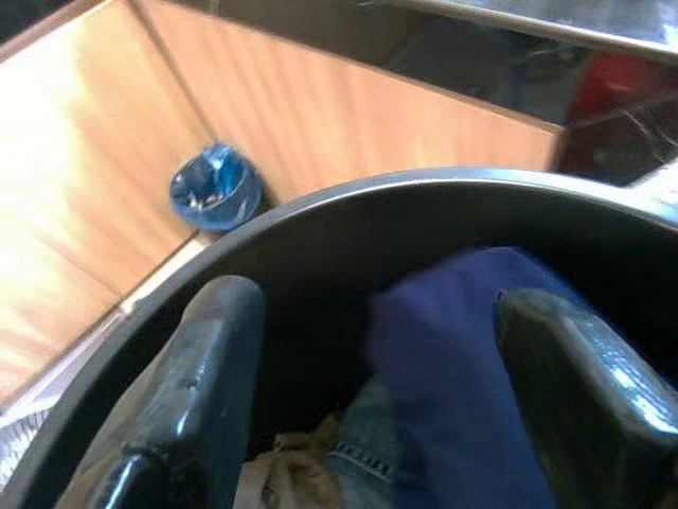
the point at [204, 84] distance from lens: 0.972m
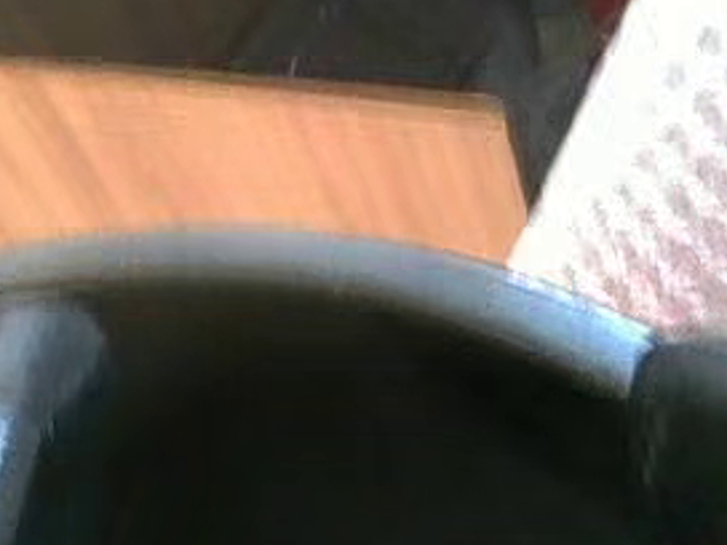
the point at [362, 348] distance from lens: 0.144m
